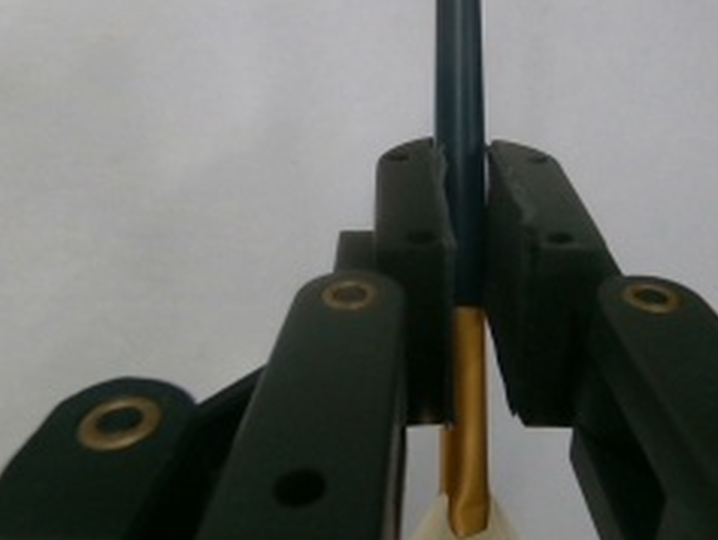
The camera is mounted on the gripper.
[request] What's the distance from my viewpoint to point <198, 271>? (Unit: inches) Roughly is fine. Just the number.
[reply] 7
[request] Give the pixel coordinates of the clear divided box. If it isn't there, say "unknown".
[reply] unknown
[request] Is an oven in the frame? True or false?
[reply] false
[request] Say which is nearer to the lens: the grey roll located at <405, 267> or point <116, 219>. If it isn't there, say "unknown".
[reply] unknown
[request] What is the depth value of point <165, 10>? (Unit: inches) Roughly is fine. Just the number.
[reply] 8
